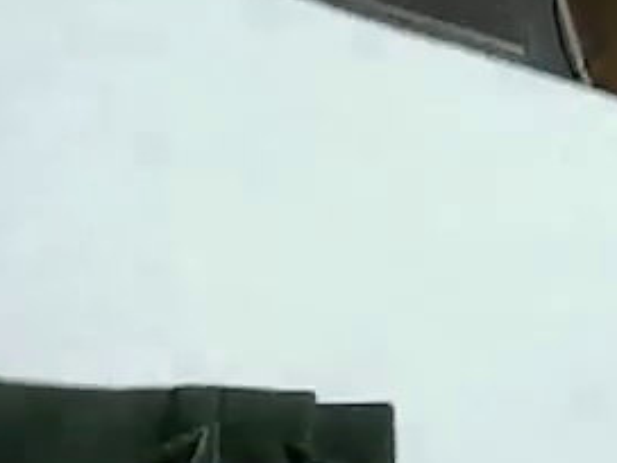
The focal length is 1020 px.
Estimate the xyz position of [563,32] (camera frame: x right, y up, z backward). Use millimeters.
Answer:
(433, 335, -1777)

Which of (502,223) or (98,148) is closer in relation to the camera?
(98,148)

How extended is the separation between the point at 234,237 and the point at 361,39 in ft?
0.307

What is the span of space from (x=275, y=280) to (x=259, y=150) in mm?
39

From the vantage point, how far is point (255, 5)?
0.980 ft

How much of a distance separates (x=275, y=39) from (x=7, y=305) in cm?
12.1

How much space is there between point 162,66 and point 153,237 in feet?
0.172

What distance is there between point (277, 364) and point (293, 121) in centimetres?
7.6

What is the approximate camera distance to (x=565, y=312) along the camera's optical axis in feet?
0.981

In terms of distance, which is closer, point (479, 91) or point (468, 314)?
point (468, 314)

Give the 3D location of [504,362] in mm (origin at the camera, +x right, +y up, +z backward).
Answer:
(53, -35, -276)

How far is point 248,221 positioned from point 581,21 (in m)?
1.659

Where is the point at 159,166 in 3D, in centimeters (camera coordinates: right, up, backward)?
(-3.6, 1.6, -25.1)

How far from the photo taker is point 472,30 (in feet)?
5.400

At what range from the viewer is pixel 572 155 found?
341 mm

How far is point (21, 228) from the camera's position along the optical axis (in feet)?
0.733

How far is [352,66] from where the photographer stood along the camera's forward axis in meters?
0.306

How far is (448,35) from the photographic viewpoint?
1611mm

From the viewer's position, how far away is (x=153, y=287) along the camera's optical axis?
0.763ft

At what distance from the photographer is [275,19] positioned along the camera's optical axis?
300 mm
